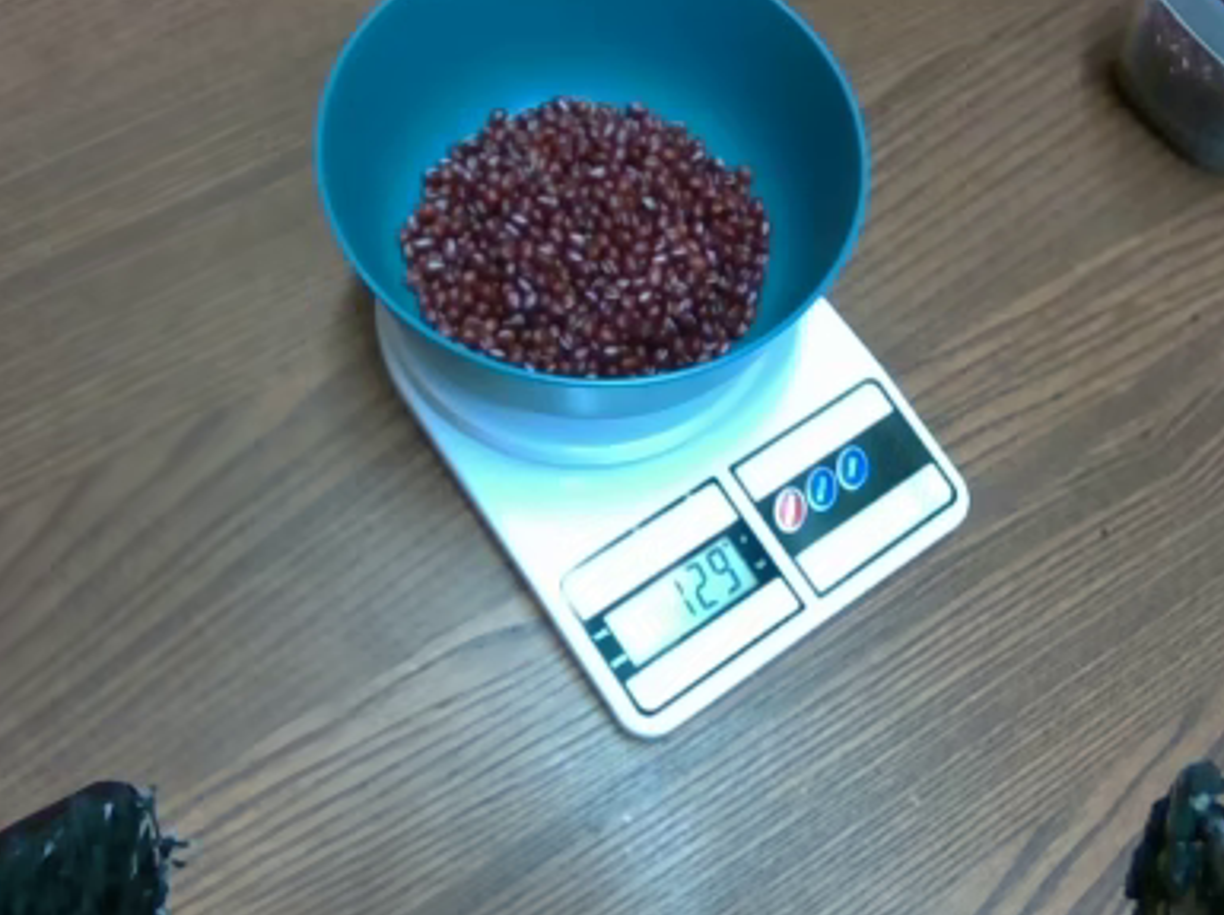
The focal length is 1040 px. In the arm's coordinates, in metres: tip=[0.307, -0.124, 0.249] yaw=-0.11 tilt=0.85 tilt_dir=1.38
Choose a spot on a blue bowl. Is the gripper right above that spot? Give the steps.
Blue bowl: at (608, 17)
Going straight down, the gripper lands at: (587, 891)
Error right in the image ≈ -0.004 m
Error up in the image ≈ 0.282 m
Image right, in the arm's axes = (cos(yaw), sin(yaw)) = (cos(-0.11), sin(-0.11)) = (0.994, -0.110)
Image up, in the arm's axes = (-sin(yaw), cos(yaw)) = (0.110, 0.994)
Move = error right * image right + error up * image up = -0.004 * (0.994, -0.110) + 0.282 * (0.110, 0.994) = (0.027, 0.281) m
New position = tip + move = (0.307, -0.124) + (0.027, 0.281) = (0.334, 0.157) m
Length of the move = sqrt(0.027^2 + 0.281^2) = 0.282 m
Lined up (within 0.02 m)? 0.282 >= 0.02, so no
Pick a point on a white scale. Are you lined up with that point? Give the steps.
White scale: at (701, 522)
Going straight down, the gripper lands at: (587, 891)
Error right in the image ≈ 0.034 m
Error up in the image ≈ 0.118 m
Image right, in the arm's axes = (cos(yaw), sin(yaw)) = (cos(-0.11), sin(-0.11)) = (0.994, -0.110)
Image up, in the arm's axes = (-sin(yaw), cos(yaw)) = (0.110, 0.994)
Move = error right * image right + error up * image up = 0.034 * (0.994, -0.110) + 0.118 * (0.110, 0.994) = (0.047, 0.114) m
New position = tip + move = (0.307, -0.124) + (0.047, 0.114) = (0.354, -0.010) m
Length of the move = sqrt(0.047^2 + 0.114^2) = 0.123 m
Lined up (within 0.02 m)? 0.123 >= 0.02, so no
